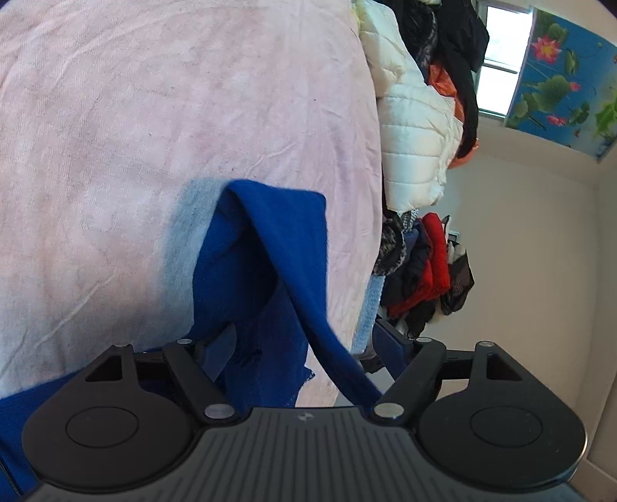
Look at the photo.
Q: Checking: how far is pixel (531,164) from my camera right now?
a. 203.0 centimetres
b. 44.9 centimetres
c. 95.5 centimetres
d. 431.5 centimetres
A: a
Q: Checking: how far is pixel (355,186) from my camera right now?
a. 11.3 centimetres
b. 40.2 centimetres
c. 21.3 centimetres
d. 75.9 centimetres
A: b
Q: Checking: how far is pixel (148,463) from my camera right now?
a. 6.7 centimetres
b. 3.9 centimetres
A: b
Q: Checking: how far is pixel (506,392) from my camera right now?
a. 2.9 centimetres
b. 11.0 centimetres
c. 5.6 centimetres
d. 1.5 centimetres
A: c
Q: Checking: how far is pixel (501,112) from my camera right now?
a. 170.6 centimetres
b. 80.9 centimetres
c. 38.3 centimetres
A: a
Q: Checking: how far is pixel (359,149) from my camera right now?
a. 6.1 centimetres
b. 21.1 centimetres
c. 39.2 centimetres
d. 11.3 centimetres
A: c
